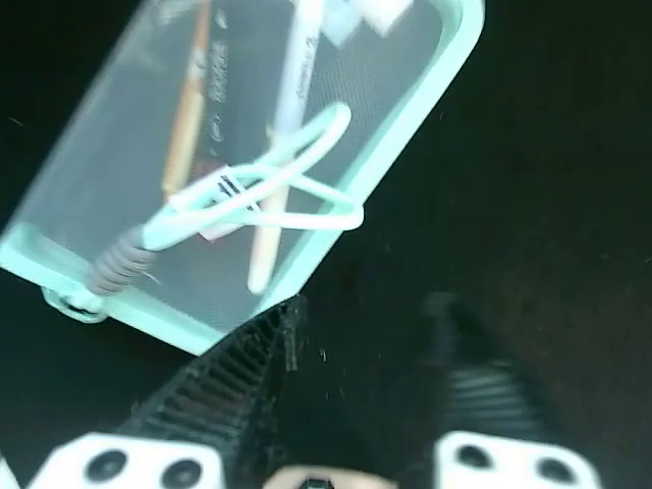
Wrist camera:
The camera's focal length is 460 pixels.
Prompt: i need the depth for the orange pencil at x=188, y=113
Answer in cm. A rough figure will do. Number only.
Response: 23

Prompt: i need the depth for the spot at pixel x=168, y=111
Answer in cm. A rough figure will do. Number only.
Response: 23

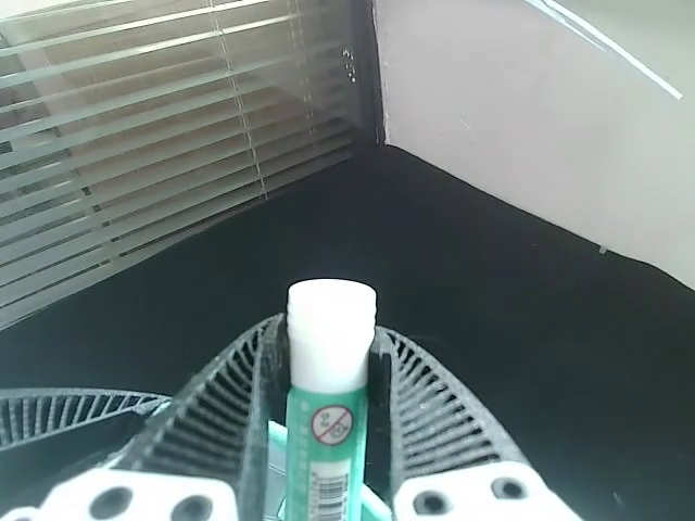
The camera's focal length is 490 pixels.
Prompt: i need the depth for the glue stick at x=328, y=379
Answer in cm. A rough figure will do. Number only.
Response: 12

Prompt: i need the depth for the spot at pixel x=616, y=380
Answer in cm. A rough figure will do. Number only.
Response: 45

